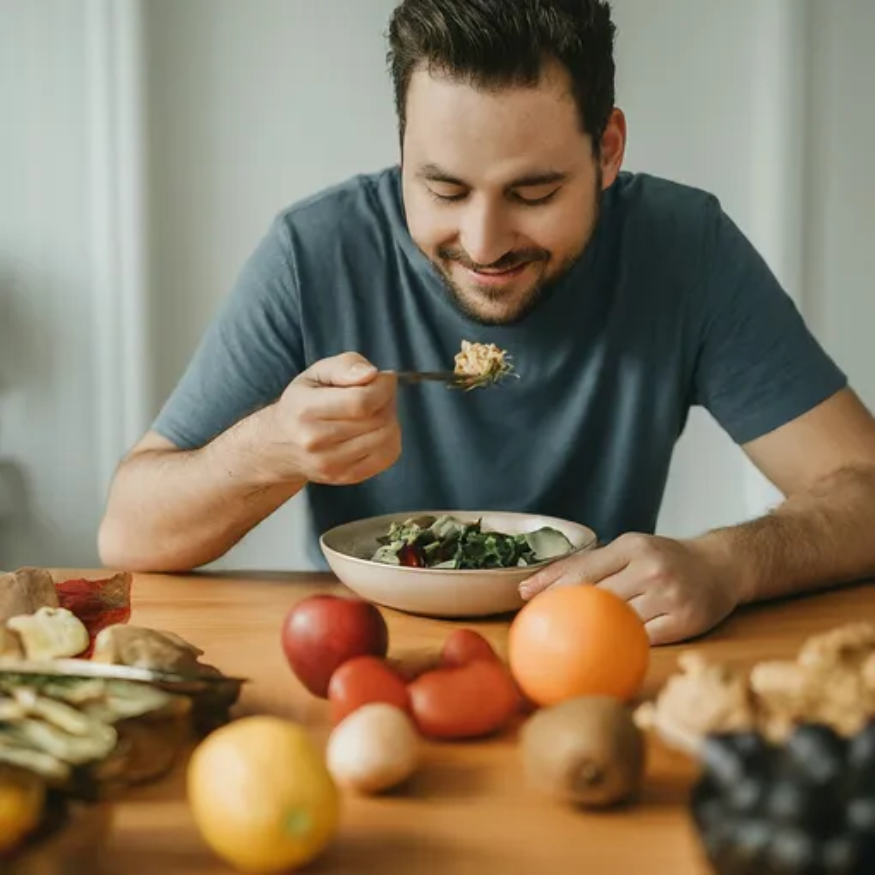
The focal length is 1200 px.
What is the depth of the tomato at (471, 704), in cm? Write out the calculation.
Edges: (408, 698), (521, 698)
Physical span: about 8.4 cm
Span in pixels = 521 - 408 = 113 px
Depth = focal length * physical span / span in pixels = 1200 * 8.4 / 113 = 89.2 cm
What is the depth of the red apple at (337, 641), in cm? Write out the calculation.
Edges: (291, 670), (379, 611)
Physical span: about 8.4 cm
Span in pixels = sqrt((379 - 291)^2 + (670 - 611)^2) = 106 px
Depth = focal length * physical span / span in pixels = 1200 * 8.4 / 106 = 95.1 cm
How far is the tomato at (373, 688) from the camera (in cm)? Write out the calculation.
Edges: (327, 696), (404, 683)
Physical span: about 5.7 cm
Span in pixels = sqrt((404 - 327)^2 + (696 - 683)^2) = 78 px
Depth = focal length * physical span / span in pixels = 1200 * 5.7 / 78 = 87.7 cm
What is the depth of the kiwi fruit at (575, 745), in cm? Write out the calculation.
Edges: (520, 751), (645, 751)
Physical span: about 7.8 cm
Span in pixels = 645 - 520 = 125 px
Depth = focal length * physical span / span in pixels = 1200 * 7.8 / 125 = 74.9 cm
